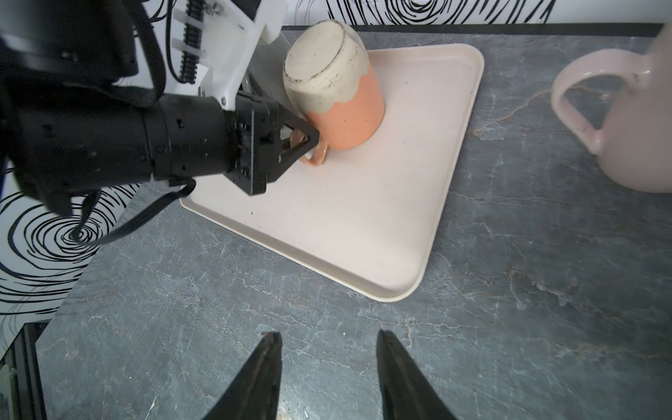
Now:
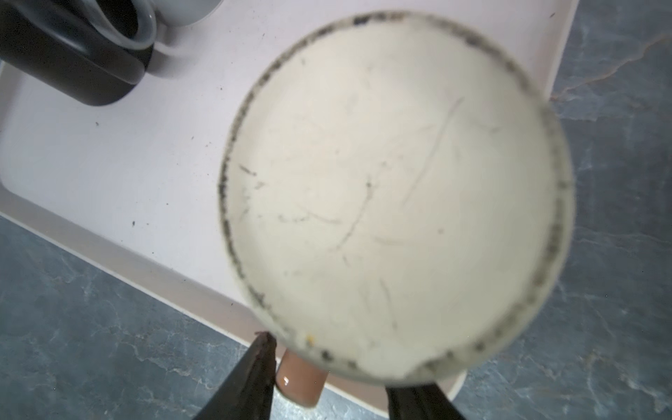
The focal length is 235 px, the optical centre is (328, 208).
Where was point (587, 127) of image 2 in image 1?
[498, 143]
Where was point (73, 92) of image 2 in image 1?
hidden
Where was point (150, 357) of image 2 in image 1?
[251, 284]
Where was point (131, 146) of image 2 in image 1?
hidden
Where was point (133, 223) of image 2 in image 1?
[252, 213]
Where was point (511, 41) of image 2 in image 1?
[451, 106]
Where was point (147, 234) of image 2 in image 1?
[258, 217]
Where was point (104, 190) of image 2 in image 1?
[239, 198]
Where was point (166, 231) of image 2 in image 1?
[268, 215]
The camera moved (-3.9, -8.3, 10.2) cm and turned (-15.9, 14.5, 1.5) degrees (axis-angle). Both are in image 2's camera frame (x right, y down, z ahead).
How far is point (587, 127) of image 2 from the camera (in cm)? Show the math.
Match in image 1: (498, 143)
Lens distortion: small
Without the rotation = (498, 143) rotated by (15.9, -14.5, -1.5) degrees = (431, 76)
Parallax in x = 431 - 587 = -156 px
Pixels from centre = 431 - 328 = 103 px
Depth = (focal length * move right - pixels from centre * move ahead) / parallax = (235 * (-3.9) - 103 * 10.2) / (-156) = (-916.5 - 1050.6) / (-156) = -1967.1 / (-156) = 12.6 cm
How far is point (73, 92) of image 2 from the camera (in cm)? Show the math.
Match in image 1: hidden, so can't triangulate
Depth ≈ 16.7 cm
